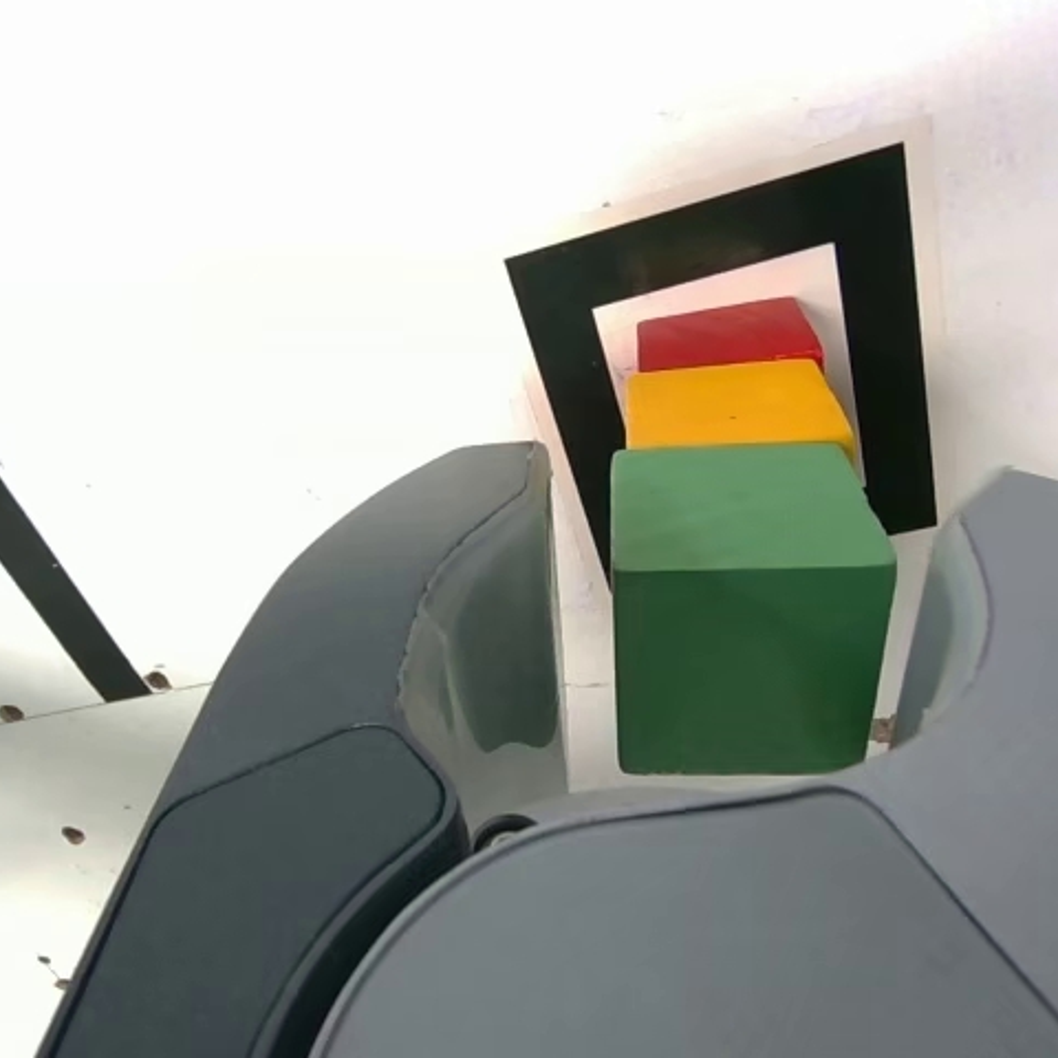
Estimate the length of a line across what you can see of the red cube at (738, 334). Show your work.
True size ≈ 4.2 cm
Edges: (637, 336), (813, 333)
Size in pixels = √((813 - 637)² + (336 - 333)²) = 176 px
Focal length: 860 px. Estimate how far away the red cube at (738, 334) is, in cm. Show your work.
Distance from the camera = focal length · true size / size in pixels = 860 · 4.2 / 176 = 20.5 cm
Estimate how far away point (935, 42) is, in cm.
18.5
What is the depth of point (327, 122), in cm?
20.3
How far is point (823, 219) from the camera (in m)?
0.206
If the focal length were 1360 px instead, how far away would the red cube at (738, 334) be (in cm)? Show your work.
Distance from the camera = focal length · true size / size in pixels = 1360 · 4.2 / 176 = 32.5 cm
